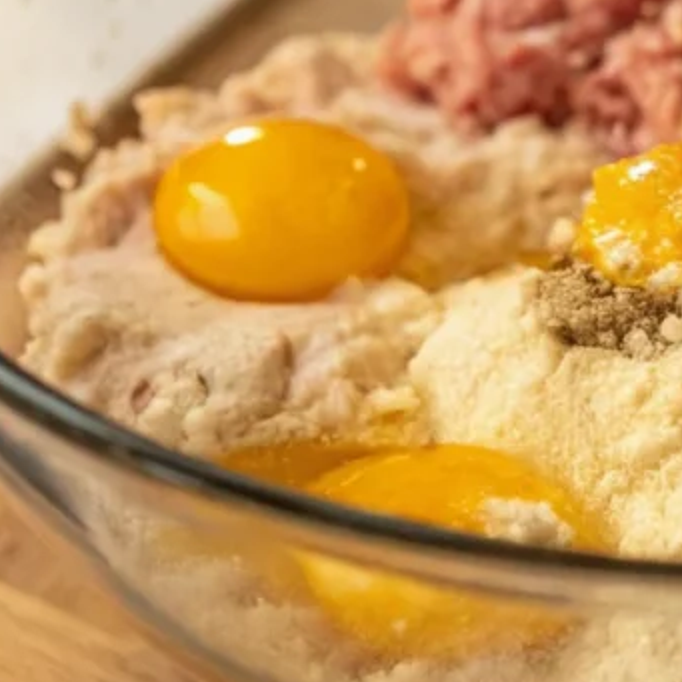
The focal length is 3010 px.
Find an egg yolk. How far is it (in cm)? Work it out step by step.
Position in the image: (451, 509)
Endpoints: (311, 591), (579, 505)
Size in the image = √((579 - 311)² + (591 - 505)²) = 281 px
Real size ≈ 3.7 cm
Depth = focal length × real size / size in the image = 3010 × 3.7 / 281 = 39.6 cm
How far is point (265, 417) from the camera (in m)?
0.42
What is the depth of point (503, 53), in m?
0.50
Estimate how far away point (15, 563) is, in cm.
44.1
